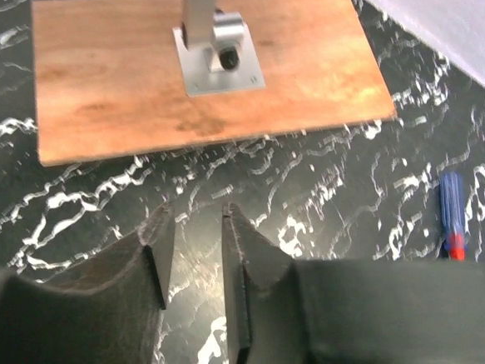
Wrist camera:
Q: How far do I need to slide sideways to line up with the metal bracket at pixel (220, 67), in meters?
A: Roughly 0.019 metres right for the metal bracket at pixel (220, 67).
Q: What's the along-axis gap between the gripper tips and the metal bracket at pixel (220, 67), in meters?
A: About 0.289 metres, forward only.
